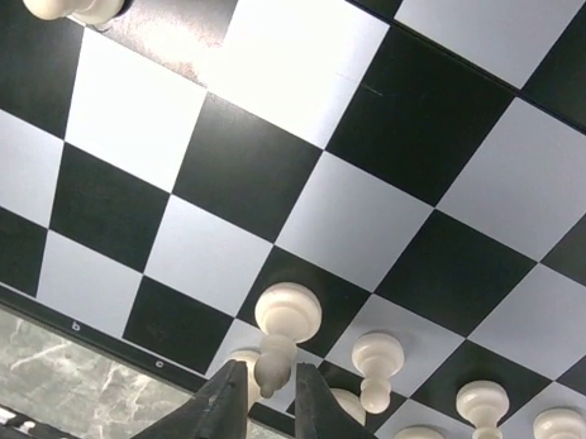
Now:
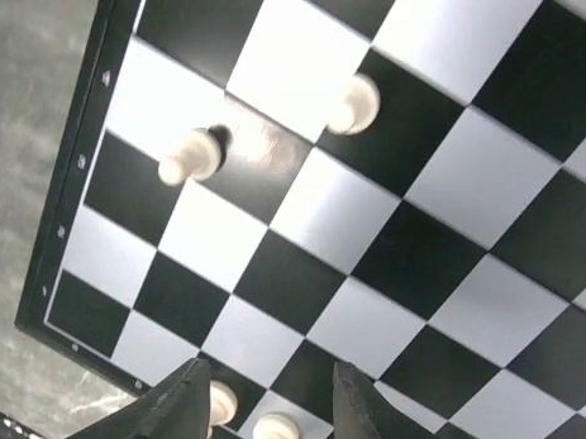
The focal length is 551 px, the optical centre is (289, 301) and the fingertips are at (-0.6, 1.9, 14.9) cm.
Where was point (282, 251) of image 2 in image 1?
[230, 124]
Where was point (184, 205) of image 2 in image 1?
[87, 70]
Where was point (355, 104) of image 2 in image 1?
out of view
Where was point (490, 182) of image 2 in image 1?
out of view
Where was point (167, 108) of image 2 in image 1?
out of view
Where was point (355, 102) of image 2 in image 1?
out of view
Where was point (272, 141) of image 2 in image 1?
out of view
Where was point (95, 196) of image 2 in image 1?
out of view
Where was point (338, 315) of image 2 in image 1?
[314, 211]
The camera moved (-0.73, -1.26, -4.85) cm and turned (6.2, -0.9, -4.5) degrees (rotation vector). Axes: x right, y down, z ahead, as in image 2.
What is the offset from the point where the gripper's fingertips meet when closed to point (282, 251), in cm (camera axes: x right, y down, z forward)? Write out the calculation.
Same point in image 1: (230, 124)
Lens distortion: small
Without the rotation = (230, 124) rotated by (-6.2, 0.9, 4.5) degrees = (252, 184)
Disparity in y = 184 - 251 = -67 px
Pixels from centre = 184 - 301 = -117 px
Depth = (focal length * move down - pixels from centre * move ahead) / disparity = (551 * (-1.26) - (-117) * (-4.85)) / (-67) = (-694.26 - 567.45) / (-67) = -1261.71 / (-67) = 18.8 cm
Right of the camera = (x - centre x) * depth / focal length = (282 - 289) * 18.8 / 551 = -0.2 cm
Down from the camera = (y - centre y) * depth / focal length = (251 - 301) * 18.8 / 551 = -1.7 cm
From the fingertips = (right, down, depth) - fingertips = (-0.2, -1.7, 18.8) - (-0.6, 1.9, 14.9) = (0.4, -3.6, 3.9) cm
If I closed now, would that point be between the fingertips? no
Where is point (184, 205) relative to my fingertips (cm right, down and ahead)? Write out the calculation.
Same point in image 1: (87, 70)
Lens distortion: small
Without the rotation = (87, 70) rotated by (-6.2, 0.9, 4.5) degrees = (120, 124)
Disparity in y = 124 - 205 = -81 px
Pixels from centre = 124 - 301 = -177 px
Depth = (focal length * move down - pixels from centre * move ahead) / disparity = (551 * (-1.26) - (-177) * (-4.85)) / (-81) = (-694.26 - 858.45) / (-81) = -1552.71 / (-81) = 19.2 cm
Right of the camera = (x - centre x) * depth / focal length = (184 - 289) * 19.2 / 551 = -3.7 cm
Down from the camera = (y - centre y) * depth / focal length = (205 - 301) * 19.2 / 551 = -3.3 cm
From the fingertips = (right, down, depth) - fingertips = (-3.7, -3.3, 19.2) - (-0.6, 1.9, 14.9) = (-3.1, -5.2, 4.3) cm
If I closed now, would that point be between the fingertips? no
